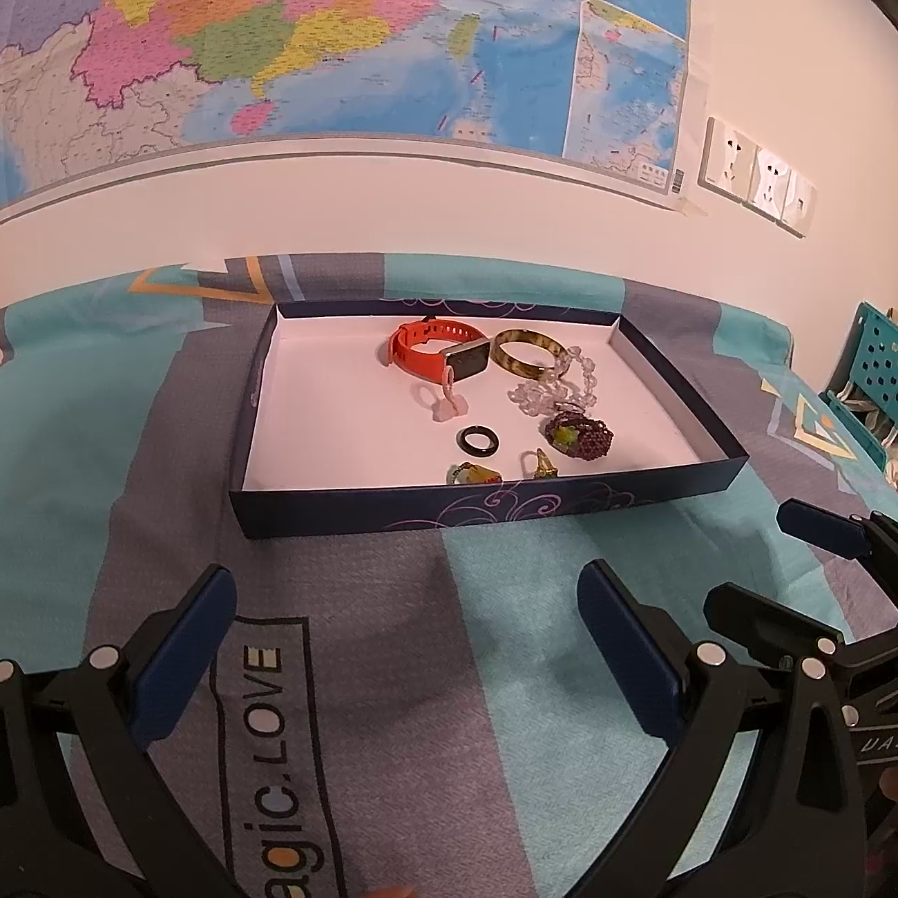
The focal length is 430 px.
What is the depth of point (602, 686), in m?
0.14
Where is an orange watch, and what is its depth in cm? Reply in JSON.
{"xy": [469, 356], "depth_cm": 27.6}
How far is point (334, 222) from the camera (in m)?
0.34
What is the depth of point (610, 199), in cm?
33.8
